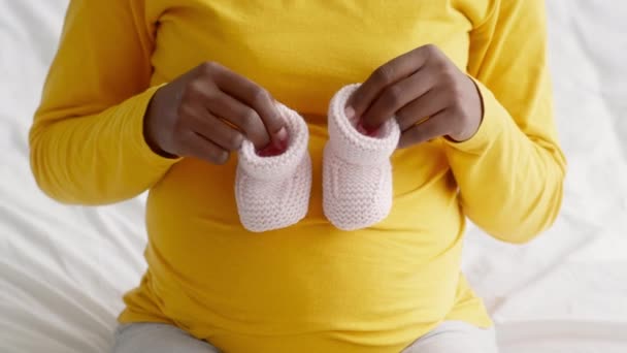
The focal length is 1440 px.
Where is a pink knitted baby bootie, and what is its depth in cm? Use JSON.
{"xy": [357, 168], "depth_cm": 140.3}
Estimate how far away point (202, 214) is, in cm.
149.4
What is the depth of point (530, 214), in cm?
157.3
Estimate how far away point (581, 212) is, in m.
2.042
